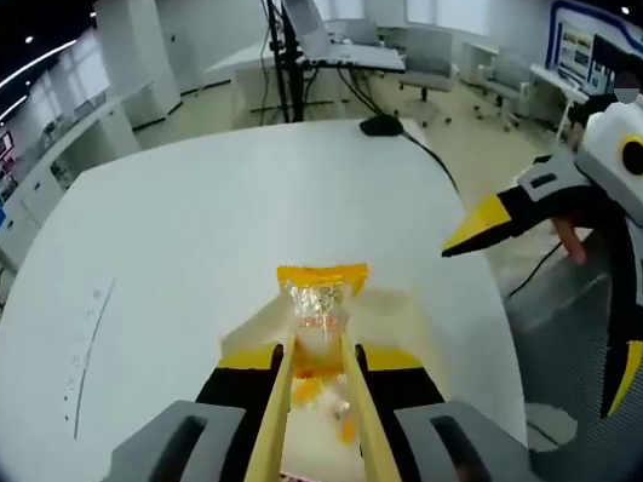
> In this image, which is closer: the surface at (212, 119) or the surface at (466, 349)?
The surface at (466, 349)
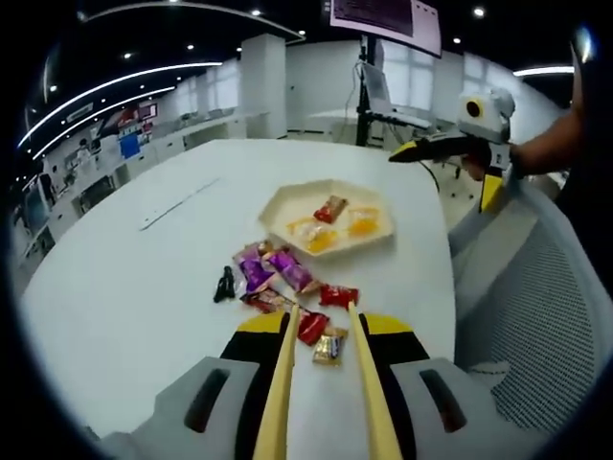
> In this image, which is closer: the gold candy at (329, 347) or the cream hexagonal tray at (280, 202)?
The gold candy
